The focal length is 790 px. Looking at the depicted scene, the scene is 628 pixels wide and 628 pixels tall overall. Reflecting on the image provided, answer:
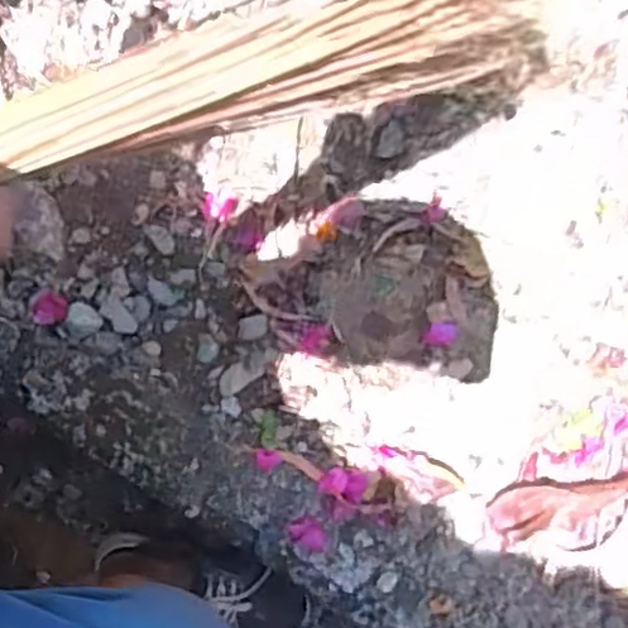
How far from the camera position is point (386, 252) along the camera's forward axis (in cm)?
88.4

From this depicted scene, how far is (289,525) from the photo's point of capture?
2.591ft

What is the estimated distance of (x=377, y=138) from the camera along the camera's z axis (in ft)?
2.970

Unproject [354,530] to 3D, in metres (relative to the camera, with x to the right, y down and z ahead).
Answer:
(0.038, 0.223, 0.803)

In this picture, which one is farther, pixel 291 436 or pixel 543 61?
pixel 543 61

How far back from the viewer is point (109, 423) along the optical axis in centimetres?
76.0

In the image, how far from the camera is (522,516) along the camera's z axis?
0.837 metres

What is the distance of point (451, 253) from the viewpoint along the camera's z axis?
2.913 feet

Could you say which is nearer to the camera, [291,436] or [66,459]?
[291,436]

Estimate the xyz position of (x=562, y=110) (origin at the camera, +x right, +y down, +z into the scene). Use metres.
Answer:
(0.263, -0.217, 0.958)

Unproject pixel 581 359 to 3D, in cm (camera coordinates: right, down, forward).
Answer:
(27.6, 5.4, 90.3)

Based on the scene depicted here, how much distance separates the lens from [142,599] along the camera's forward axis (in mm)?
475

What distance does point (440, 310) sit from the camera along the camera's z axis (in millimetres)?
887

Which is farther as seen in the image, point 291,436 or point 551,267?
point 551,267

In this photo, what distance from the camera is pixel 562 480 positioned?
0.867 metres

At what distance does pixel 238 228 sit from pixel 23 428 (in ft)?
1.185

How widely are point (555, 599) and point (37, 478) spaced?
59.1cm

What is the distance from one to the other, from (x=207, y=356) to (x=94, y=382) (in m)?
0.119

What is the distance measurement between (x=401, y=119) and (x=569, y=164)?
19.4 centimetres

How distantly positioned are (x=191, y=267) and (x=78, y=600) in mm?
434

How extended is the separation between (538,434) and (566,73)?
1.309 ft
